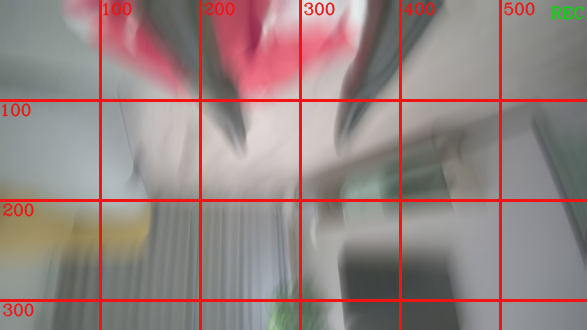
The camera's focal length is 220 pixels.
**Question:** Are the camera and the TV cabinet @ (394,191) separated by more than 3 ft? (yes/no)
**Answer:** Yes.

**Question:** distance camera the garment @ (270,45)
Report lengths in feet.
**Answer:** The garment @ (270,45) sits about 0.6 ft away.

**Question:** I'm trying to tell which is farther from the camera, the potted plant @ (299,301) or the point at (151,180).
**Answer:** The more distant is the potted plant @ (299,301).

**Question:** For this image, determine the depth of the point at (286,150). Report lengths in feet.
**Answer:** The depth is 5.6 ft.

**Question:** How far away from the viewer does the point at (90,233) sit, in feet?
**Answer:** Roughly 6.7 ft.

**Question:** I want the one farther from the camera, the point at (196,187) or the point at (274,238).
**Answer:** I'd go with the point at (274,238).

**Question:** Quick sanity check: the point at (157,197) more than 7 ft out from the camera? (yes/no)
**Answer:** Yes.

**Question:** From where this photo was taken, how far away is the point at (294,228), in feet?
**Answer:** It's roughly 10.6 ft from the lens.

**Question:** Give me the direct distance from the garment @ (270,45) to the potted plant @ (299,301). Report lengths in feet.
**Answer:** They're about 11.1 ft apart.

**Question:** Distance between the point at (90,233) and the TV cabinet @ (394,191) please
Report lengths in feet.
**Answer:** Around 9.2 ft.

